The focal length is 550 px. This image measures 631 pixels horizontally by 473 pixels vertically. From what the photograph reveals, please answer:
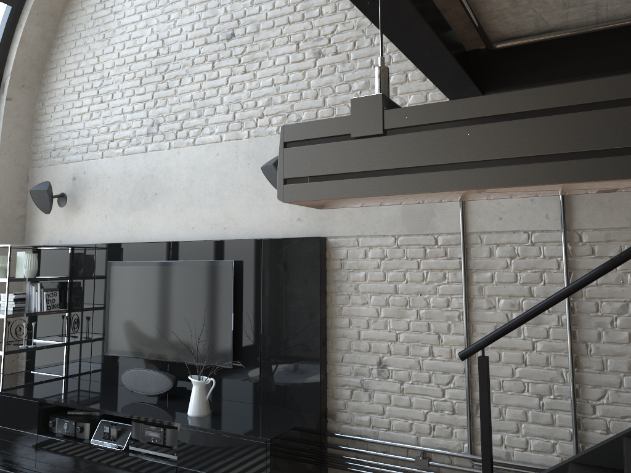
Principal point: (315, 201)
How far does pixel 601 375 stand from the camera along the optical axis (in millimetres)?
2944

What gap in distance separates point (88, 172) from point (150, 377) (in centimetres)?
210

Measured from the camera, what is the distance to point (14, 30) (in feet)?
17.5

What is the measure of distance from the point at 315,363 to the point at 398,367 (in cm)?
56

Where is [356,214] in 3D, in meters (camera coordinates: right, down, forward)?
(0.28, 0.09, 3.73)

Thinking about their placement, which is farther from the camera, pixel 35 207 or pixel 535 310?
pixel 35 207

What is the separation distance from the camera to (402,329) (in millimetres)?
3493

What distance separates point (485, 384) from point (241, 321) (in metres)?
2.08

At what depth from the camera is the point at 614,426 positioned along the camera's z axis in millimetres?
2891

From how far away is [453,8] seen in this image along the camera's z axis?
2030 millimetres

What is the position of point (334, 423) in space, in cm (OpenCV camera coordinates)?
(13, 149, 366)

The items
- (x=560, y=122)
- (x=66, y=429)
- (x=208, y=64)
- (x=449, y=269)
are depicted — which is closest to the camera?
(x=560, y=122)

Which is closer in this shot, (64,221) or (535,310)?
(535,310)

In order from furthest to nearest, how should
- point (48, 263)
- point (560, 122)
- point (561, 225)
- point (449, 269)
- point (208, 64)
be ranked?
point (48, 263) > point (208, 64) > point (449, 269) > point (561, 225) > point (560, 122)

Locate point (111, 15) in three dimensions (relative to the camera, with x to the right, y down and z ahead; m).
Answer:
(-1.93, -1.75, 5.16)

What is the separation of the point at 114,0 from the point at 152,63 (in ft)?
2.86

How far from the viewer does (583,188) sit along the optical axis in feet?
2.21

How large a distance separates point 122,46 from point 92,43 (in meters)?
0.44

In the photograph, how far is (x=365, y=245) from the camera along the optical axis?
3.68 meters

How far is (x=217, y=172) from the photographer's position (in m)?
4.35

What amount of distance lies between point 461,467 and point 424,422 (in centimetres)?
32

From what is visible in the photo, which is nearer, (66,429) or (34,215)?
(66,429)

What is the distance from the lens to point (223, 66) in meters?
4.43
